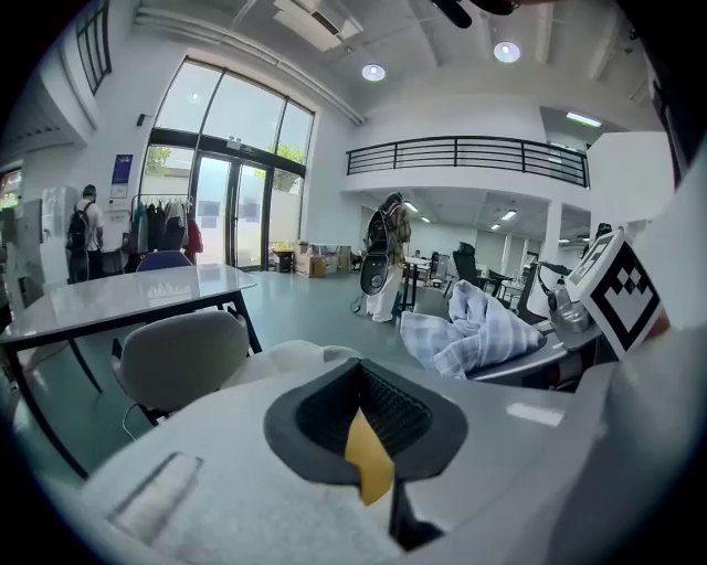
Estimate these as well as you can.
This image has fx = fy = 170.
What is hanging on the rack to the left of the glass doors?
Clothes are hanging on the rack to the left of the glass doors.

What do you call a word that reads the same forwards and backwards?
A word that reads the same forwards and backwards is called a palindrome.

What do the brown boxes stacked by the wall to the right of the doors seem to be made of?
They seem to be made of cardboard.

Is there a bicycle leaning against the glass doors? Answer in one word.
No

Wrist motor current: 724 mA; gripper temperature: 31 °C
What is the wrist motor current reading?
724 mA

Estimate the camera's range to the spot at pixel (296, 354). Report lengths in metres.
Around 0.63 metres

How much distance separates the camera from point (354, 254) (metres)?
Around 5.48 metres

